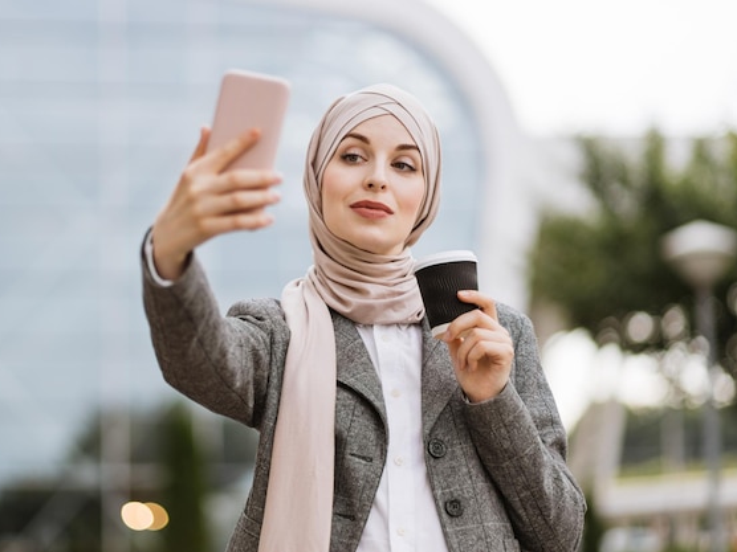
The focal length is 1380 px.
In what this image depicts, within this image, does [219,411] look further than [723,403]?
No

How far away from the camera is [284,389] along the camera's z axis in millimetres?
2264

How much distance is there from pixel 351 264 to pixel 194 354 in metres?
0.47

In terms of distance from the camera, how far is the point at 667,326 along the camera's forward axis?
14905 mm

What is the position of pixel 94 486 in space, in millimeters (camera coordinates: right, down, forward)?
(-3964, 3052, 19956)

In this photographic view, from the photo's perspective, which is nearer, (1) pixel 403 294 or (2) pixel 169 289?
(2) pixel 169 289

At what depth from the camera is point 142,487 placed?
66.0 feet

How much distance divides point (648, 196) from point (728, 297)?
160 cm

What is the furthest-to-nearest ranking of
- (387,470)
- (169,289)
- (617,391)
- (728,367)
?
(617,391) → (728,367) → (387,470) → (169,289)

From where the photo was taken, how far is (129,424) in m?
20.2

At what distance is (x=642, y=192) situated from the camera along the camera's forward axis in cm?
1525

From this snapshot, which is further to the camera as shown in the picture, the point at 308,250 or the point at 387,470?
the point at 308,250

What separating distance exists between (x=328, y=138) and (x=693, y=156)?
1301cm

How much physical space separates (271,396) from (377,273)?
0.98ft

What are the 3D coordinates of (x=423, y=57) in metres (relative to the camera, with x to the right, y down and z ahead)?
(0.81, -3.23, 20.39)

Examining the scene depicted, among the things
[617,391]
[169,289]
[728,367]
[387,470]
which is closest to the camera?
[169,289]

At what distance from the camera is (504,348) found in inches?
87.8

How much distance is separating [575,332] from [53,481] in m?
8.06

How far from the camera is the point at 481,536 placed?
7.39 ft

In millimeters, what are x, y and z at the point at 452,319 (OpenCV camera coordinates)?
(136, 71, 2240)

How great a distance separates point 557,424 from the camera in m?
2.43

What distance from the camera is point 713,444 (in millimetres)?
12247

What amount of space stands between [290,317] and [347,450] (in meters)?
0.27
